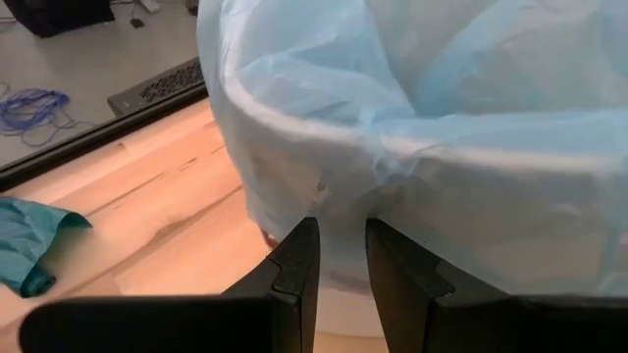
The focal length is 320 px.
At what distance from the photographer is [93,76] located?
1744 millimetres

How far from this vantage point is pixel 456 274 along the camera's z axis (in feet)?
0.219

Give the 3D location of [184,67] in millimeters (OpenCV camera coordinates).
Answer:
(-368, -315, 885)

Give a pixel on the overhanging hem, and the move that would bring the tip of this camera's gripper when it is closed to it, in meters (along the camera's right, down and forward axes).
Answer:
[343,197], offset (-0.001, -0.013, -0.006)

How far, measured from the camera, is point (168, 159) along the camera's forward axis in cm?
43.4

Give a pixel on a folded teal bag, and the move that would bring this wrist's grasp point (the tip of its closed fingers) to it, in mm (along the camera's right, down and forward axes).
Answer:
(29,246), offset (-304, 50, 213)

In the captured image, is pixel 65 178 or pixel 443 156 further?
pixel 65 178

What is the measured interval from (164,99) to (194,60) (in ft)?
1.620

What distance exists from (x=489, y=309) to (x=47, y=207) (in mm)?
446

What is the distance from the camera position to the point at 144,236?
1.197 feet

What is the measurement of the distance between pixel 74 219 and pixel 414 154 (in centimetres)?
40.0

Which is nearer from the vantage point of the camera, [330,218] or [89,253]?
[330,218]

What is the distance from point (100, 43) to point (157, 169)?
6.741 feet

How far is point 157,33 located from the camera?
2.026m

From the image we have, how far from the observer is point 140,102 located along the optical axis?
0.792m

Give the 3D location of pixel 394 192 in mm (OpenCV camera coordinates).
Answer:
(25, 4, 99)

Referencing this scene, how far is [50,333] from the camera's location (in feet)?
0.114

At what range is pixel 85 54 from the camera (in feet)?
6.135

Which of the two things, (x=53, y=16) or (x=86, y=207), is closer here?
(x=86, y=207)
